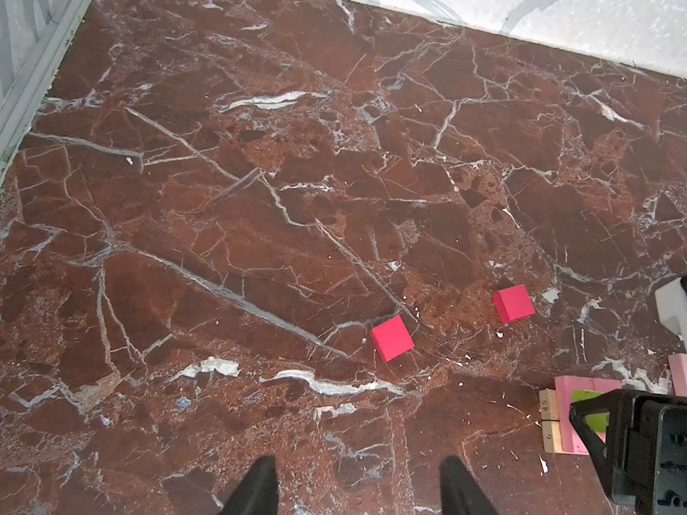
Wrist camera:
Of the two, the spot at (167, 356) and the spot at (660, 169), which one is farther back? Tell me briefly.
I'd go with the spot at (660, 169).

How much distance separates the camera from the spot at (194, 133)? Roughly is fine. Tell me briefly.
The camera is 40cm from the spot at (194, 133).

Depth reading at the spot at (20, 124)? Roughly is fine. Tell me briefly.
The camera is 38cm from the spot at (20, 124).

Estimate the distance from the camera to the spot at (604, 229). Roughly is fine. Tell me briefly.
The depth is 42cm.

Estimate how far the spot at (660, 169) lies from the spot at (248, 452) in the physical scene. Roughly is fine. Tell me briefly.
Looks like 59cm.

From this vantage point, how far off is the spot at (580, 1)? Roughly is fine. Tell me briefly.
Its depth is about 51cm.

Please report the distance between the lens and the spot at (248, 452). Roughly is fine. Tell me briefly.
Looks like 29cm.

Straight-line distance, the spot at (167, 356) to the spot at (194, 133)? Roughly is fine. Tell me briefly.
Straight line: 22cm.

